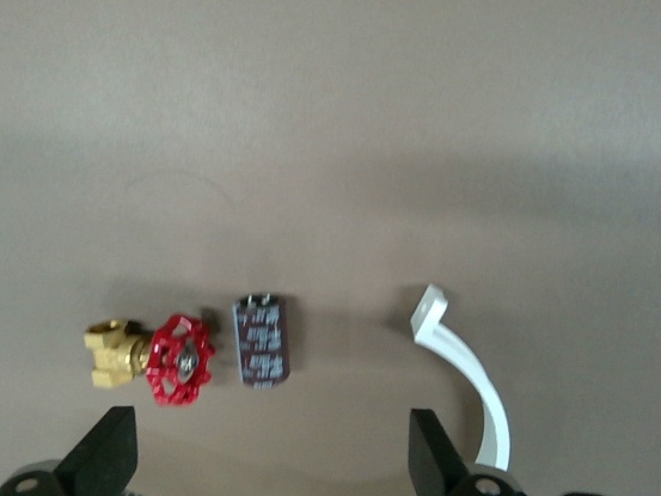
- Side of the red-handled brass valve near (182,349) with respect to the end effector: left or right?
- left
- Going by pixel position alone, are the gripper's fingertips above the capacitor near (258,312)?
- no
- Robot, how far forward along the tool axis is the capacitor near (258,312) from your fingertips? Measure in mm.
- 86 mm
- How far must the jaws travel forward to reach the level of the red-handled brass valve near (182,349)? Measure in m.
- 0.085 m
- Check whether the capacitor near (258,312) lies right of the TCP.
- no
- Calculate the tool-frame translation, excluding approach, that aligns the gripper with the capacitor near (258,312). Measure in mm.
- 13 mm to the left, then 26 mm up
